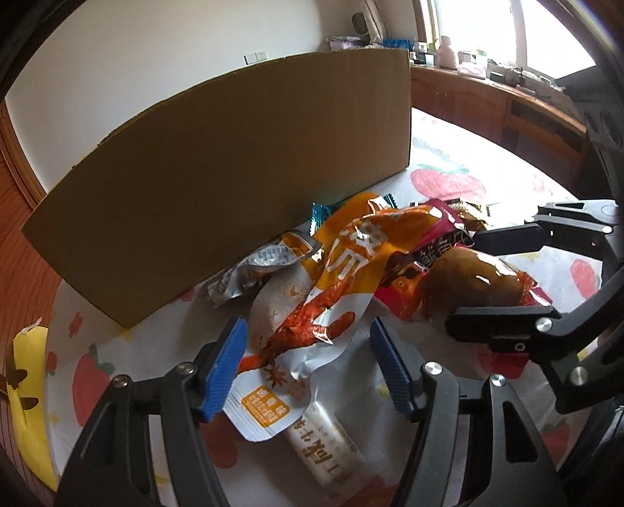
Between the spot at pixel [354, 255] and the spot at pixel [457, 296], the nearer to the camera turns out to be the spot at pixel [457, 296].
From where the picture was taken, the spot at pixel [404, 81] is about 5.8 inches away.
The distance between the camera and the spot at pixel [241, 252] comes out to 7.0 inches.
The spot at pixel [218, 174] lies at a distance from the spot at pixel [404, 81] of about 6.5 inches.
